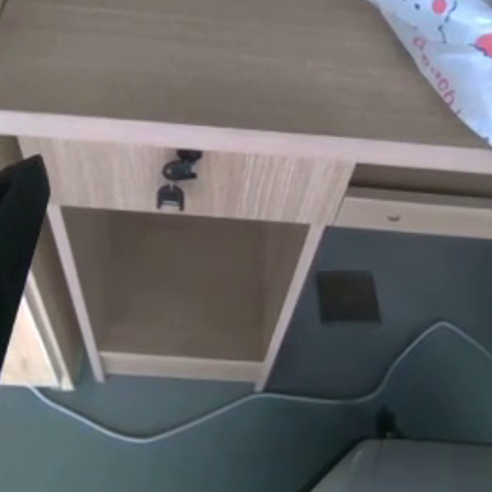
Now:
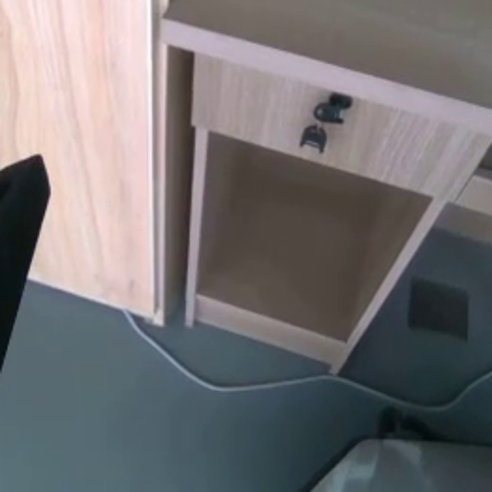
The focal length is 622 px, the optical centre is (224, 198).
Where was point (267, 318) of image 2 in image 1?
[178, 358]
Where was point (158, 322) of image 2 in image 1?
[66, 387]
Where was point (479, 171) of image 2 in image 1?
[351, 192]
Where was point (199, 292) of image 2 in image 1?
[101, 349]
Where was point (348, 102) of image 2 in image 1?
[197, 155]
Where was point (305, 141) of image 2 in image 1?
[161, 201]
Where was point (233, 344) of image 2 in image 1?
[151, 388]
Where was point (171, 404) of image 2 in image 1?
[99, 471]
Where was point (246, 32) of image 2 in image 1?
[66, 104]
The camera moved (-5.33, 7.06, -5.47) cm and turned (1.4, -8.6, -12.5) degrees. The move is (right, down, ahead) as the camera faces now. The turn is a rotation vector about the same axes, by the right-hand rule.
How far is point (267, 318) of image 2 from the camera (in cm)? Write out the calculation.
Match in image 1: (178, 358)
Lens distortion: small
Corrected for the turn = (178, 358) rotated by (-1.4, 8.6, 12.5) degrees = (235, 370)
Parallax in y = 370 - 318 = 52 px
Pixels from centre = 370 - 198 = 172 px
Depth = (focal length * move down - pixels from centre * move ahead) / parallax = (622 * 7.06 - 172 * (-5.47)) / 52 = (4391.32 - (-940.84)) / 52 = 5332.16 / 52 = 102.5 cm
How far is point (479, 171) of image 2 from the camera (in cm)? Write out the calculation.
Match in image 1: (351, 192)
Lens distortion: small
Corrected for the turn = (351, 192) rotated by (-1.4, 8.6, 12.5) degrees = (448, 246)
Parallax in y = 246 - 171 = 75 px
Pixels from centre = 246 - 198 = 48 px
Depth = (focal length * move down - pixels from centre * move ahead) / parallax = (622 * 7.06 - 48 * (-5.47)) / 75 = (4391.32 - (-262.56)) / 75 = 4653.88 / 75 = 62.1 cm
